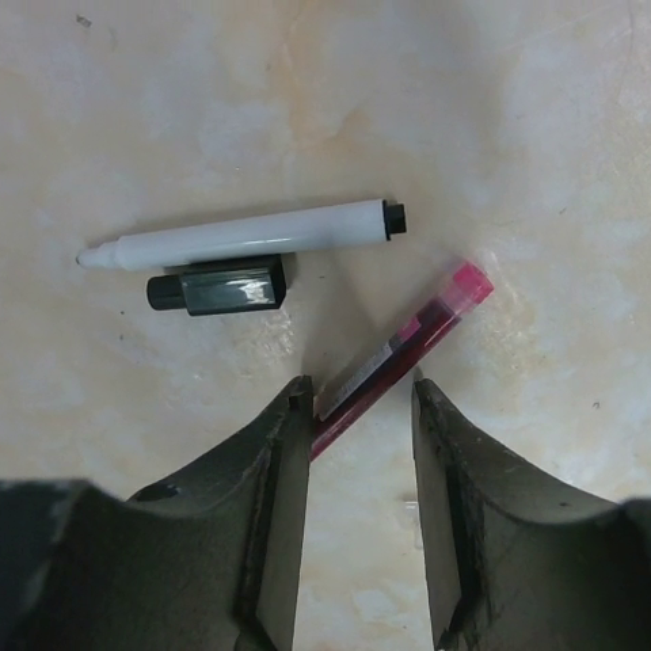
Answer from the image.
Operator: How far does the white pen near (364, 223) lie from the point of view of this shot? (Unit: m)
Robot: The distance from the camera to the white pen near (364, 223) is 0.122 m.
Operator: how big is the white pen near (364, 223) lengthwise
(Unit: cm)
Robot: The actual length of the white pen near (364, 223) is close to 8.4 cm.
